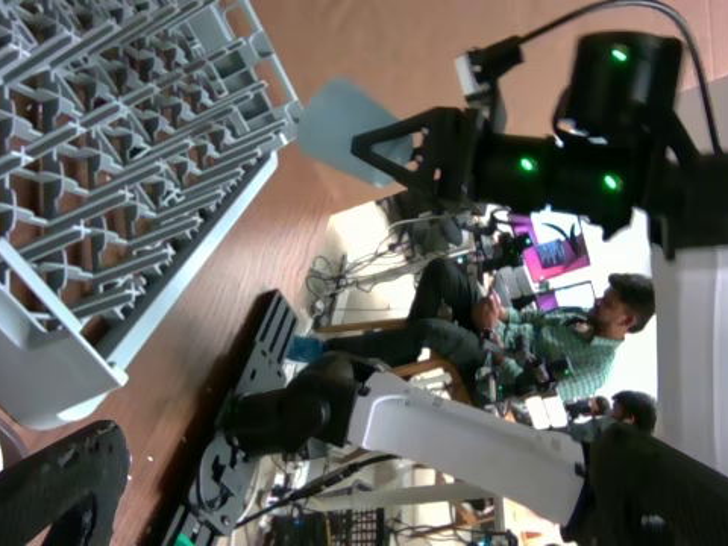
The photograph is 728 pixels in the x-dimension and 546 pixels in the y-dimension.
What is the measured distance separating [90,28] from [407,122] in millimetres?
335

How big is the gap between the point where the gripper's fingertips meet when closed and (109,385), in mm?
267

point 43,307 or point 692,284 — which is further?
point 692,284

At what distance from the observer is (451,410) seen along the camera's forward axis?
0.443 meters

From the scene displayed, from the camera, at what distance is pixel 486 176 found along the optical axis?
370 millimetres

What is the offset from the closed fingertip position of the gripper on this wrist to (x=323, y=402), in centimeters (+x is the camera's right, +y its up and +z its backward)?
(-3.5, -8.4, -35.2)

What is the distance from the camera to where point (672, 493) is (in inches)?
2.88

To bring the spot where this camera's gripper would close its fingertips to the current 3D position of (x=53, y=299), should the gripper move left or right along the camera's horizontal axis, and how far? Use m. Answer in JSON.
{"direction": "left", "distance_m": 0.174}

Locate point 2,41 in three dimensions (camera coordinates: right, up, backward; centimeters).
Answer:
(-28.6, 18.3, -38.6)

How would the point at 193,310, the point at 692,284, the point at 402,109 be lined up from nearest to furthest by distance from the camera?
the point at 692,284 < the point at 193,310 < the point at 402,109

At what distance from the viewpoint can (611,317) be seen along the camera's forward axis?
2041 millimetres

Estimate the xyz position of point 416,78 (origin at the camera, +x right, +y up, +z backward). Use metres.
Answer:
(0.086, 0.322, -0.812)

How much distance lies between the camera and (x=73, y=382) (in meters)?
0.308

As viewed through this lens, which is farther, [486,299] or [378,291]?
[378,291]

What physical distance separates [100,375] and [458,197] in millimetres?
267

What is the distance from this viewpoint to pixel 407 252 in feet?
9.275

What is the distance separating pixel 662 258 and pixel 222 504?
42.7 centimetres

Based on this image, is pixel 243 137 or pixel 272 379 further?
pixel 243 137

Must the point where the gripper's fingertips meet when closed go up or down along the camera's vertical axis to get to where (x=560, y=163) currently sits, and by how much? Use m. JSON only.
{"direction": "up", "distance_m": 0.113}

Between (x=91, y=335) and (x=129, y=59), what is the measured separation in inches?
12.13

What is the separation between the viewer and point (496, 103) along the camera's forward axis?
388 millimetres

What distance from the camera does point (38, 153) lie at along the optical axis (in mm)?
349

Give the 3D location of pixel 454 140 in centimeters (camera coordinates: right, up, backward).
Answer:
(6.6, 9.7, -36.1)

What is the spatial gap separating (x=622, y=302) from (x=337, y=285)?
1.476m

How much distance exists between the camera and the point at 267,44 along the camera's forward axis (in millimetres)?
641

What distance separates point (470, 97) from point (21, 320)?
349mm

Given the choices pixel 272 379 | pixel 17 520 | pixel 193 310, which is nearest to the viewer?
pixel 17 520
